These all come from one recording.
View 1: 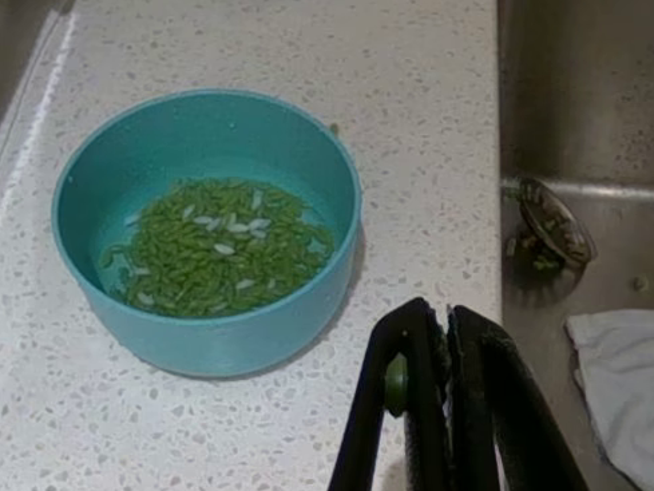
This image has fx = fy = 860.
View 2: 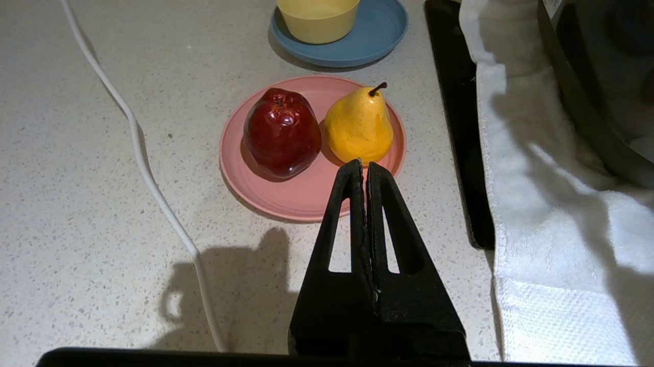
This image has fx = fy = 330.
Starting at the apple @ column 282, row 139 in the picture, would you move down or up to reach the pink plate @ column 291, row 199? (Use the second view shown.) Down.
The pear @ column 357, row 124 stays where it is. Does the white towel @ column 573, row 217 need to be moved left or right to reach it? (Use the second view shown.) Left.
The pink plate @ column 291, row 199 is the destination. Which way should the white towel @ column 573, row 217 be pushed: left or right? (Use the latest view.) Left.
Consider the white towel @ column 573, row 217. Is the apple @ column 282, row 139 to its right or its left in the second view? Left.
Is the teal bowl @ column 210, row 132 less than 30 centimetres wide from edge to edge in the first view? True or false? True.
